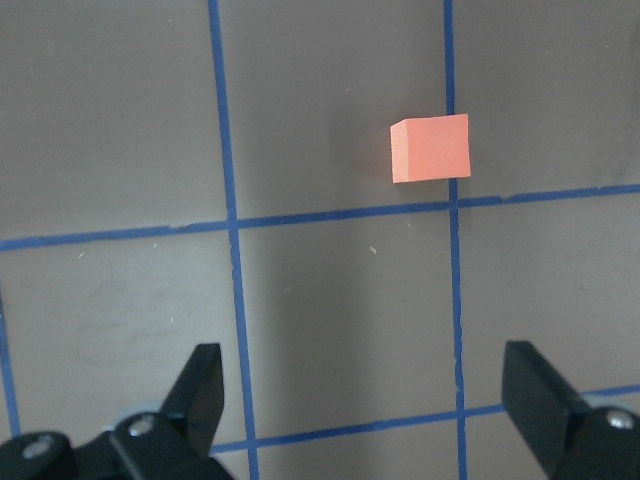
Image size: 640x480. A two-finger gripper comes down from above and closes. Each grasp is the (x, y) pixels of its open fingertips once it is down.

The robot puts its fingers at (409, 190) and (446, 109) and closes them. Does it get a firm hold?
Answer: Yes

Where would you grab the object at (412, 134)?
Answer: [[426, 186], [427, 113]]

